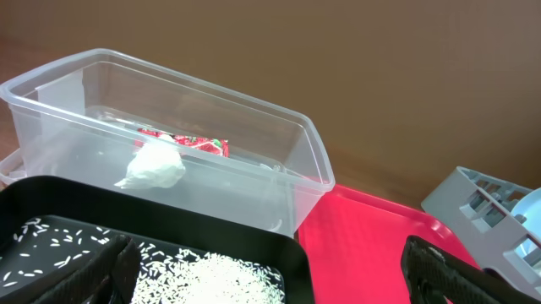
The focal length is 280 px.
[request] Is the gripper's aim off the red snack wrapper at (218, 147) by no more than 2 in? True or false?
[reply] False
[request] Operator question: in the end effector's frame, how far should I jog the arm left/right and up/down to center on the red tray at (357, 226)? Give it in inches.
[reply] right: 5.1 / down: 8.2
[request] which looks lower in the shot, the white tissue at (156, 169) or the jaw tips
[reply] The jaw tips
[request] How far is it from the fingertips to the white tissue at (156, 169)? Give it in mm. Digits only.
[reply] 194
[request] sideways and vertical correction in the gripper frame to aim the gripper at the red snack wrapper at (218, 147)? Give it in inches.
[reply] left: 3.2 / down: 4.2
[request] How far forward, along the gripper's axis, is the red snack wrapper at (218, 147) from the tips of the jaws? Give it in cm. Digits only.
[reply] 31.3
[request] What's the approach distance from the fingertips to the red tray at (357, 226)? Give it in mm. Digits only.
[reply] 250
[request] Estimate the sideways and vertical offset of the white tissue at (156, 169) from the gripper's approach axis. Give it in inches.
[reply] left: 4.2 / down: 2.2
